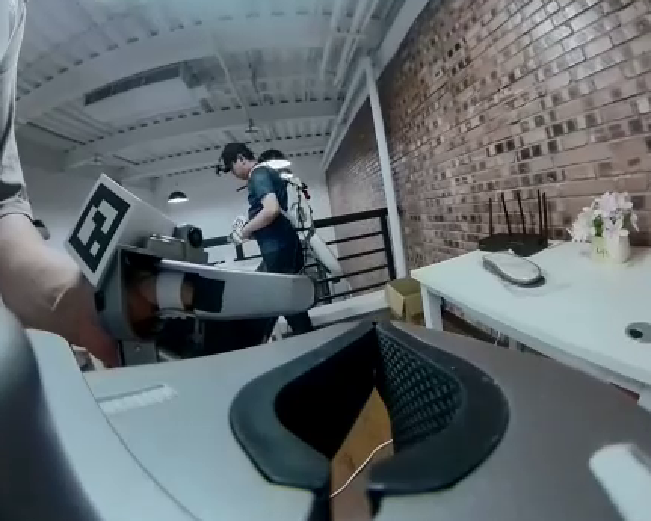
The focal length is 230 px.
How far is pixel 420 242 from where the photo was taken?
1.890 metres

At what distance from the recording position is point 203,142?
4325mm

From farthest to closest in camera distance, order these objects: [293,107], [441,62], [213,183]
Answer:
[213,183], [293,107], [441,62]

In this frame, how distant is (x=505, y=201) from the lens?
0.881 metres

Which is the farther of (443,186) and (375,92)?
(375,92)

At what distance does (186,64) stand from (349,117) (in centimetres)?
236.7

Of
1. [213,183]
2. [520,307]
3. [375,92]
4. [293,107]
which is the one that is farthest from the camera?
[213,183]

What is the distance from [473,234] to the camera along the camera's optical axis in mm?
1190

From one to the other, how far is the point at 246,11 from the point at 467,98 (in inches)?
84.79

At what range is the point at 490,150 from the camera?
87.0cm

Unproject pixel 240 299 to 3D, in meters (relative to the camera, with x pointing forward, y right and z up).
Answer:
(0.133, -0.048, -0.023)

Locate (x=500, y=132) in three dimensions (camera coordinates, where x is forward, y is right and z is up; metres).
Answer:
(0.766, 0.829, 0.586)

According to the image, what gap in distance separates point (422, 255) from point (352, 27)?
2139 mm

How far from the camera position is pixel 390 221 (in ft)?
6.663

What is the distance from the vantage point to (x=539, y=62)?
0.421 meters

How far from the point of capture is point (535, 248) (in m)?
0.619

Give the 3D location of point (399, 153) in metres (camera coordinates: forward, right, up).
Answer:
(1.866, 0.670, 0.982)

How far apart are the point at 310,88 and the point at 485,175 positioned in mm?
3218

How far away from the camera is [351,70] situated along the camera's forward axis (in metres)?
2.085

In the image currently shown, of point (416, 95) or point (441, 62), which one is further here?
point (416, 95)

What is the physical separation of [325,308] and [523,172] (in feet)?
6.292

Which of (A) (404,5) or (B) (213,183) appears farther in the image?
(B) (213,183)

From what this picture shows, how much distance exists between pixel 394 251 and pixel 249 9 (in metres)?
2.716
